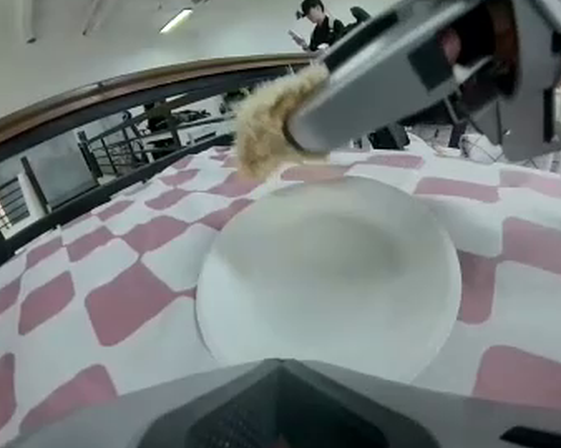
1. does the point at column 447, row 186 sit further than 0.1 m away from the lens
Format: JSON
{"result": true}
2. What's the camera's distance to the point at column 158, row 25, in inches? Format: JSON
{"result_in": 185.9}
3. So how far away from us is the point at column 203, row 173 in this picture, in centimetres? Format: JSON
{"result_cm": 45.0}
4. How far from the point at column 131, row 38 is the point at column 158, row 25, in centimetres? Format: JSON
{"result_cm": 72.1}
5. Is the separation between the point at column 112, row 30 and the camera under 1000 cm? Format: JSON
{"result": true}
